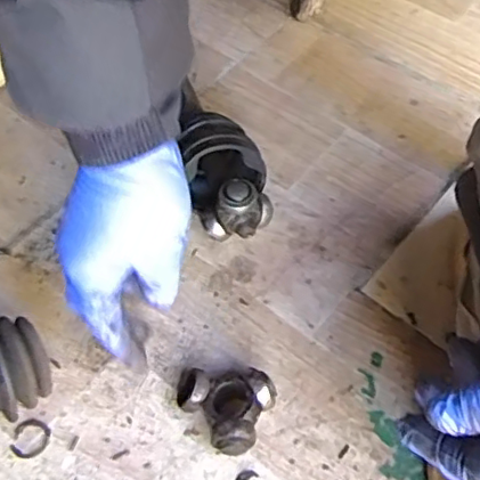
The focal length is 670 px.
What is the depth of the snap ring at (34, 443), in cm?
48.3
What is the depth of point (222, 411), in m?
0.466
